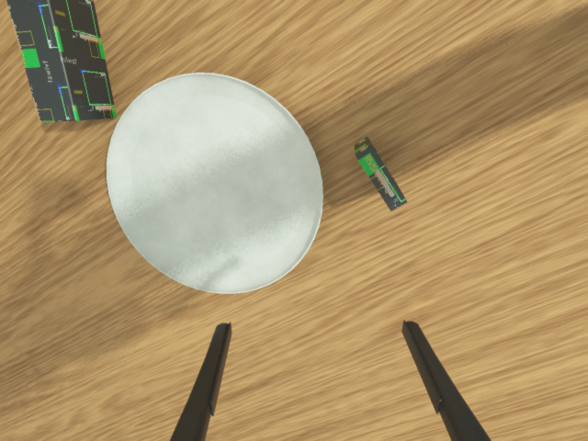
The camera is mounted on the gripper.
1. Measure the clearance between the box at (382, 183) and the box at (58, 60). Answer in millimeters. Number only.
208
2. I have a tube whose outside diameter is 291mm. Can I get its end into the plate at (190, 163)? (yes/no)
no
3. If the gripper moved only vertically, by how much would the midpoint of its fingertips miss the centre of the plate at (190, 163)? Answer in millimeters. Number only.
107
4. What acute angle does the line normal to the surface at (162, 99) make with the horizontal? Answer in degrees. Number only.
67
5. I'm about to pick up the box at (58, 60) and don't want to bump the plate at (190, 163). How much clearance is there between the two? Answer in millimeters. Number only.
10
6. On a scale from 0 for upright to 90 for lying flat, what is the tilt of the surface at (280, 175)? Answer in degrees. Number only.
90
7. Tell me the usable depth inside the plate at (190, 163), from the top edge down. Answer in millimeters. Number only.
11
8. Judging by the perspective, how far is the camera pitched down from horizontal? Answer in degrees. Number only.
69
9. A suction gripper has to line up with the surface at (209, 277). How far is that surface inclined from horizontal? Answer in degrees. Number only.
23
